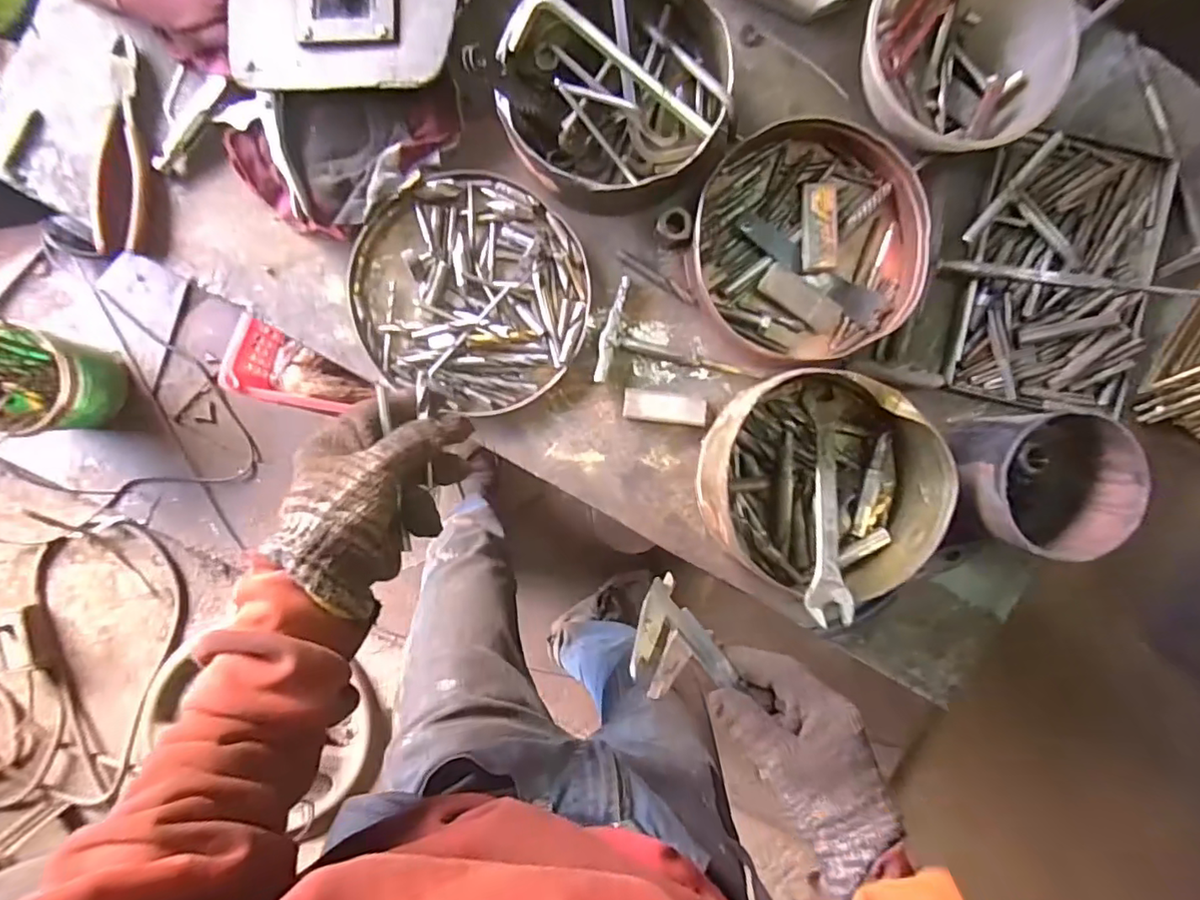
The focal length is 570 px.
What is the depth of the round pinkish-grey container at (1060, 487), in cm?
48.8
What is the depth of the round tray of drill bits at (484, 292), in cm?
51.0
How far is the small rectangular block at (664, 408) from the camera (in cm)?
52.6
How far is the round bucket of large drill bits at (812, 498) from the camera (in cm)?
49.3
